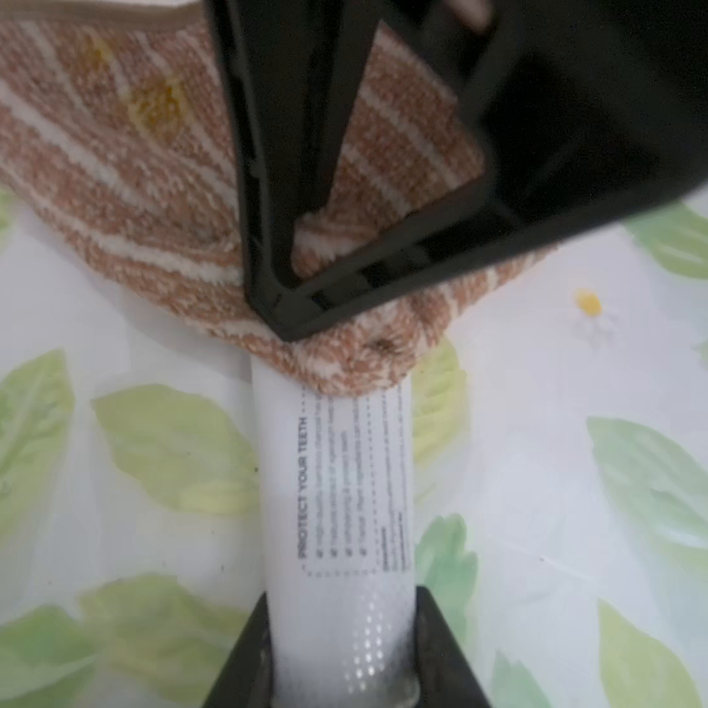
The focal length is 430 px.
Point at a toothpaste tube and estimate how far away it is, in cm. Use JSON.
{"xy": [339, 492], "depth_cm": 9.0}
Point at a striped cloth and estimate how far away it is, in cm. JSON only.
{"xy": [120, 153], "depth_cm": 10.0}
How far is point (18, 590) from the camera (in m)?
0.095
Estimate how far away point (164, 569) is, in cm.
9.8
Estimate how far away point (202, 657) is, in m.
0.094
